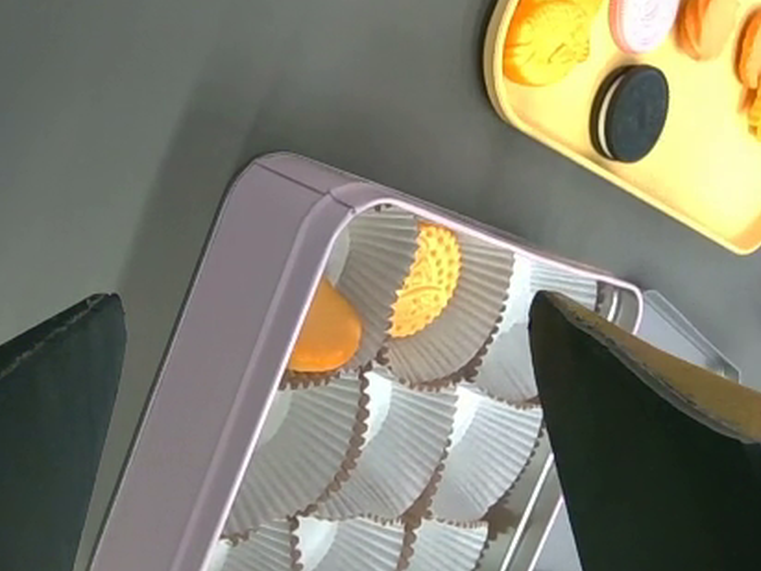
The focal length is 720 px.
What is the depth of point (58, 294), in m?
0.216
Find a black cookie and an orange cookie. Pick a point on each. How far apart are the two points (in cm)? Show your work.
Black cookie: pixel (628, 119), depth ≈ 33.6 cm
Orange cookie: pixel (760, 48), depth ≈ 39.9 cm
Gap in the image plane ≈ 11.2 cm
Depth gap = 39.9 − 33.6 = 6.3 cm
Distance = √(gap in the image plane² + depth gap²) = √(11.2² + 6.3²) = 12.9 cm
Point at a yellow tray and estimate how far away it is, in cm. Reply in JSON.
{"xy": [710, 174], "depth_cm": 41.9}
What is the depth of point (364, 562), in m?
0.284
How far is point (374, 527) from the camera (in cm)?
28.0
